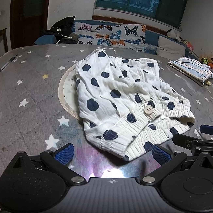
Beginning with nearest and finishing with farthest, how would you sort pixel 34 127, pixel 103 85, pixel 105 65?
pixel 34 127, pixel 103 85, pixel 105 65

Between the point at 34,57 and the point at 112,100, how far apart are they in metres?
0.38

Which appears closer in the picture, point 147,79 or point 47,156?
point 47,156

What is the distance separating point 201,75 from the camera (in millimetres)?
411

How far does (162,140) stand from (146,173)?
0.06m

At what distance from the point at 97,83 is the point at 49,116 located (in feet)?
0.33

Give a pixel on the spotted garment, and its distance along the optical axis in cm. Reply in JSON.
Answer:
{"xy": [125, 101], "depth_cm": 21.6}

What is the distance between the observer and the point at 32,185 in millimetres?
46

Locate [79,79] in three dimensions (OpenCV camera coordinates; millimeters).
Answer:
(-49, -50, 214)

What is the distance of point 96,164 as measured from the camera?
0.14 m

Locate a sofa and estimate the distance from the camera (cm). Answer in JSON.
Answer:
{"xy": [112, 35], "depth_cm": 161.9}

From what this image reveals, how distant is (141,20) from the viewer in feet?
6.57

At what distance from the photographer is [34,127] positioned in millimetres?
170

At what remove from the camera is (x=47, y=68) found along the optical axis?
31.8cm

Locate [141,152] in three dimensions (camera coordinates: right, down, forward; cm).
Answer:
(4.9, 6.4, 15.8)

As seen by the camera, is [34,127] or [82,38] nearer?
[34,127]

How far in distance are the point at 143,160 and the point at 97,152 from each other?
6.6 cm

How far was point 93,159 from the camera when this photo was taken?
5.85 inches

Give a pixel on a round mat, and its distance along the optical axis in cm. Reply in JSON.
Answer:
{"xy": [66, 92], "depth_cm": 24.4}

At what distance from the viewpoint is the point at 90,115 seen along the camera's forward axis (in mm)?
177

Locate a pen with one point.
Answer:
(8, 62)
